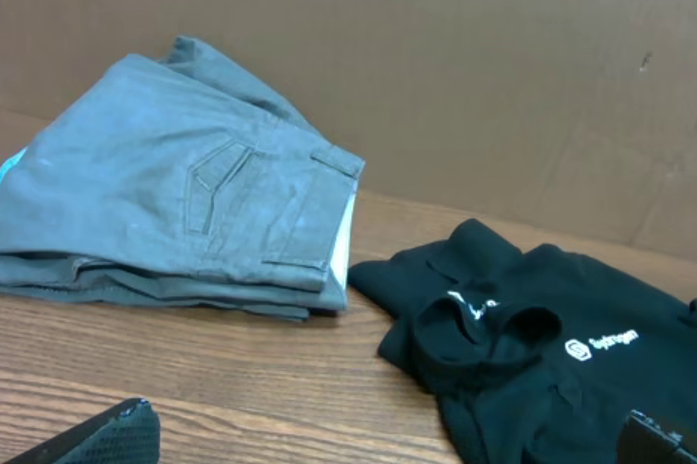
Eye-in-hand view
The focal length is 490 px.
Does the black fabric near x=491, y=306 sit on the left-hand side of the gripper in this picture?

No

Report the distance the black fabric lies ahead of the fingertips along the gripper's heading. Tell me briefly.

That'd be 10 in.

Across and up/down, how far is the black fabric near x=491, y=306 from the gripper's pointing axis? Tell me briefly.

Shift 3 in to the right and 5 in down.

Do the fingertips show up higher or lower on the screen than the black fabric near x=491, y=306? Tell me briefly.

The fingertips are lower in the photo.

